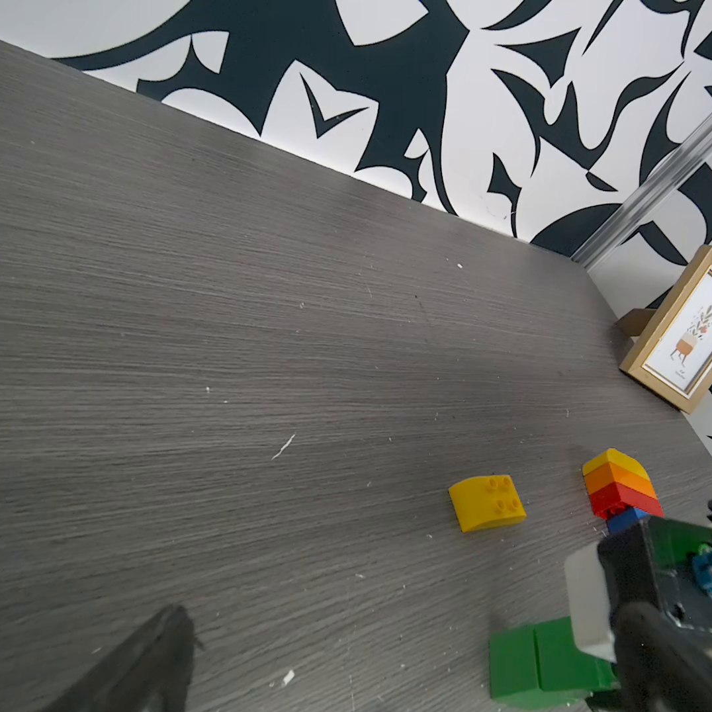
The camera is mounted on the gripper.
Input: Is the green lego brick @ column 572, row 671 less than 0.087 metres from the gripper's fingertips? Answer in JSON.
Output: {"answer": false}
